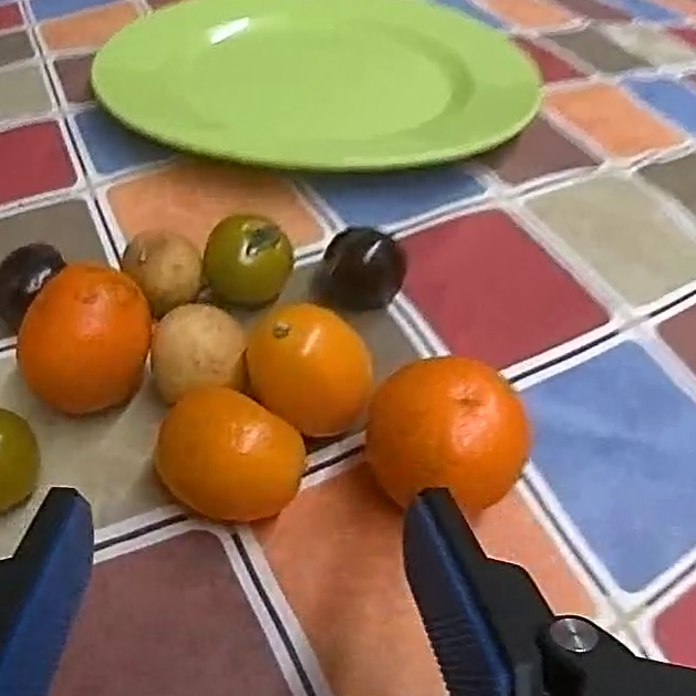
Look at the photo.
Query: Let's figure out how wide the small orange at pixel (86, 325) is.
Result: 34 mm.
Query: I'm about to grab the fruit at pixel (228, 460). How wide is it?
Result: 34 mm.
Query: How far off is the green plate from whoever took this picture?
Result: 328 mm.
